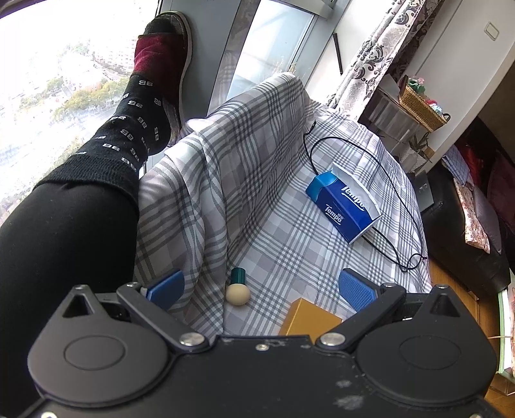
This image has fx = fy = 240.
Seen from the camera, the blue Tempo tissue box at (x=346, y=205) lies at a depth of 0.477 metres.
